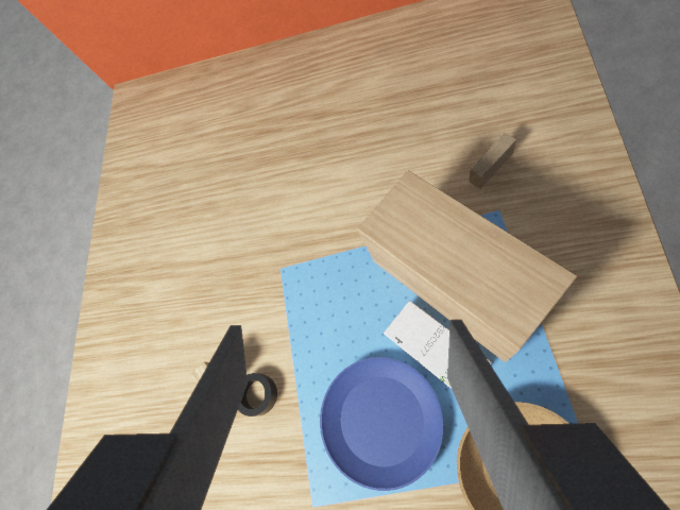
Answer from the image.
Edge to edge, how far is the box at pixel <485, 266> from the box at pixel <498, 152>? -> About 7 cm.
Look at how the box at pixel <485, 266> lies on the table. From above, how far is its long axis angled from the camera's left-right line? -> About 42 degrees.
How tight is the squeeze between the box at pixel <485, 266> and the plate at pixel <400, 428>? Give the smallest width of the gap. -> About 7 cm.
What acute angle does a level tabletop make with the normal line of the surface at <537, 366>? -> About 90 degrees.
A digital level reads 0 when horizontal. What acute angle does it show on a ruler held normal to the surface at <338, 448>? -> About 56 degrees.
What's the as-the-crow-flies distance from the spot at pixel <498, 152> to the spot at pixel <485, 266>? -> About 19 cm.
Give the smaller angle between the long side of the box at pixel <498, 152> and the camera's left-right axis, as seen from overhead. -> About 45 degrees.
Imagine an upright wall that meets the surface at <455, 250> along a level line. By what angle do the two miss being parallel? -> About 90 degrees.
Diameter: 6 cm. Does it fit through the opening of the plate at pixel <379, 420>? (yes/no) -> Yes.
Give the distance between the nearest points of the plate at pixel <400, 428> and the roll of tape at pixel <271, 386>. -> About 6 cm.
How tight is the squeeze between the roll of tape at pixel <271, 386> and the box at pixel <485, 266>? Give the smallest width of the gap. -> About 19 cm.
